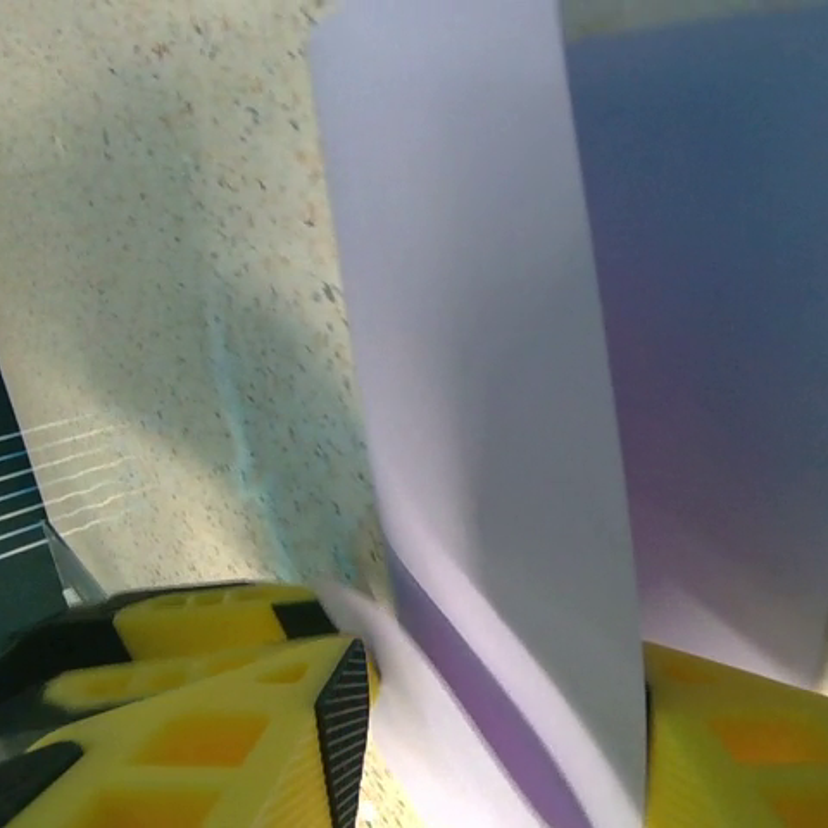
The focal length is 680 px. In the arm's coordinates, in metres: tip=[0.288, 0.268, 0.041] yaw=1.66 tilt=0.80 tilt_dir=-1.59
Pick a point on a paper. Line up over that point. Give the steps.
Paper: pixel (444, 111)
Where the gripper would land: (621, 573)
Offset right in the image ≈ -0.042 m
Offset up in the image ≈ 0.073 m
Image right, in the arm's axes = (cos(yaw), sin(yaw)) = (cos(1.66), sin(1.66)) = (-0.089, 0.996)
Image up, in the arm's axes = (-sin(yaw), cos(yaw)) = (-0.996, -0.089)
Move = offset right × image right + offset up × image up = -0.042 × (-0.089, 0.996) + 0.073 × (-0.996, -0.089) = (-0.069, -0.048) m
Goal = tip + move = (0.288, 0.268) + (-0.069, -0.048) = (0.219, 0.220) m
Distance to move = √((-0.069)² + (-0.048)²) = 0.084 m
Lined up before moving (within 0.02 m)? 0.084 ≥ 0.02, so no
